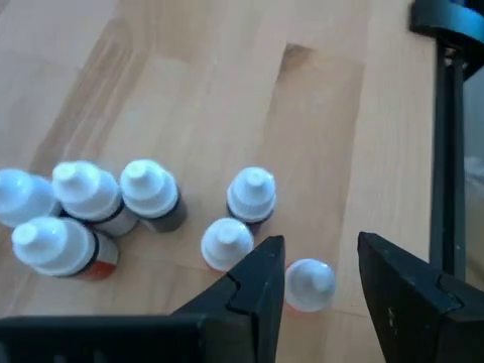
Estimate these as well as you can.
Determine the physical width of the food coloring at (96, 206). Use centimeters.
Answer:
1.8
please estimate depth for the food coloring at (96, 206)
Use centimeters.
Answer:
10.6
